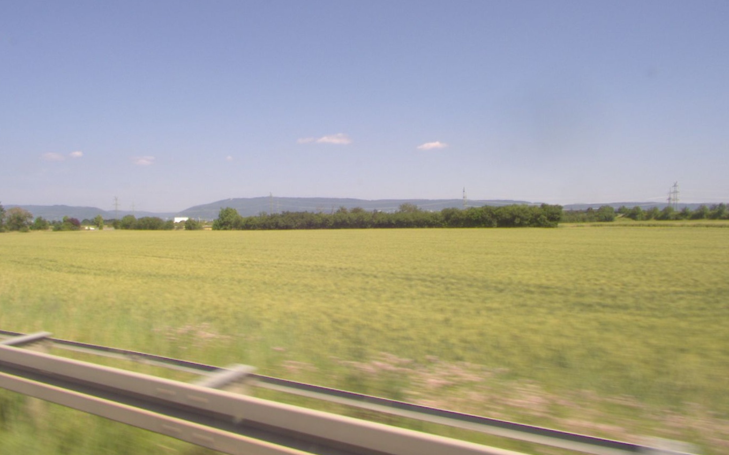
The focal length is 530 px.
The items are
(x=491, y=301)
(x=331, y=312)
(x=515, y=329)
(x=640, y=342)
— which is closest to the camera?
(x=640, y=342)

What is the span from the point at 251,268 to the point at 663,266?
73.2ft

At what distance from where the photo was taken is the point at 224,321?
1022 cm

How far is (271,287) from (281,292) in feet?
3.19

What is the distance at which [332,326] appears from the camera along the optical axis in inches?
394

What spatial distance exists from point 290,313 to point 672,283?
18.0 m

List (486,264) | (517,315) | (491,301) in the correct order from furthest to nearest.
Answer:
(486,264)
(491,301)
(517,315)

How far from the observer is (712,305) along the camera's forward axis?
1785 centimetres

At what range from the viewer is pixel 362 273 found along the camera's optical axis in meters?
24.2

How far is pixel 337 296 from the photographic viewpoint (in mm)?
15893

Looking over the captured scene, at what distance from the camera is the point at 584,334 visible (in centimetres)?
991

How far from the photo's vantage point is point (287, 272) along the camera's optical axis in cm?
2478

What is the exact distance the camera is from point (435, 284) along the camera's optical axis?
21.2 m

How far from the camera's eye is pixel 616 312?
14.6 meters

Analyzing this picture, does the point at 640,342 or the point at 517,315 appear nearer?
the point at 640,342

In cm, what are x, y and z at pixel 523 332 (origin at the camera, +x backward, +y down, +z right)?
(-964, 180, 279)

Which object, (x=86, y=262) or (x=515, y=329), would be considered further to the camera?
(x=86, y=262)

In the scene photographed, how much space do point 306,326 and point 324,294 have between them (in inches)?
249

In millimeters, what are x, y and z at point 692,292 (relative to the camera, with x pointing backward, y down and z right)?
(-20134, 2235, 11734)

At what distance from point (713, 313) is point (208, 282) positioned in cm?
1635

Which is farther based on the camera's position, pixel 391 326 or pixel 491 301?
pixel 491 301

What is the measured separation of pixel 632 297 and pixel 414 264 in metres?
12.5

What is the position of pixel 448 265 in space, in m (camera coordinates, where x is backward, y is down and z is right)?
(-28.88, 1.97, 4.47)
